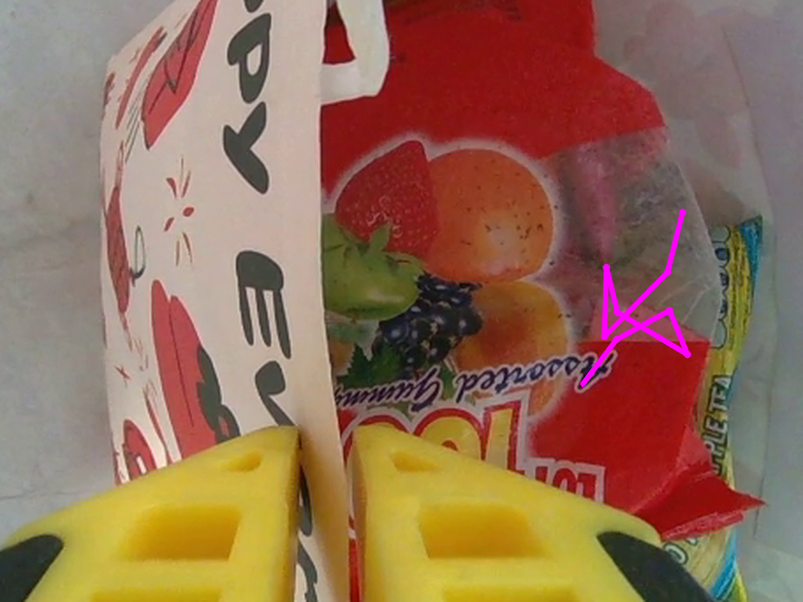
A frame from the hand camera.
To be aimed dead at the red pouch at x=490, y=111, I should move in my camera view up.
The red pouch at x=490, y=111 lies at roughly 16.7 centimetres from the camera.
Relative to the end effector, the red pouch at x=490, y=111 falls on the right.
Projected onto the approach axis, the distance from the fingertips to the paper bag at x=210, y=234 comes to 3.2 centimetres.
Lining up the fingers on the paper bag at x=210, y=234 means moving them 1.9 centimetres left and 1.7 centimetres up.
